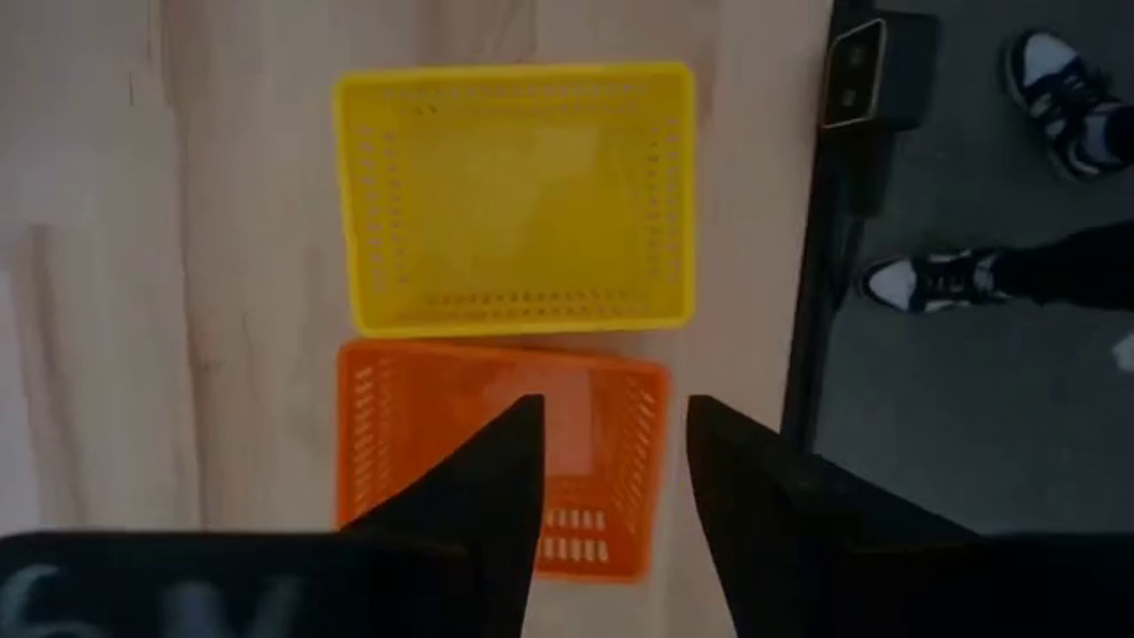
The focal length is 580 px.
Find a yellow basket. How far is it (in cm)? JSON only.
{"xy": [518, 165], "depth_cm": 29.5}
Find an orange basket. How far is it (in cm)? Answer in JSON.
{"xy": [422, 390], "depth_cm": 31.6}
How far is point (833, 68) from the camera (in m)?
0.277
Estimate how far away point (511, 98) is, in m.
0.260
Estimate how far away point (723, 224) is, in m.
0.305
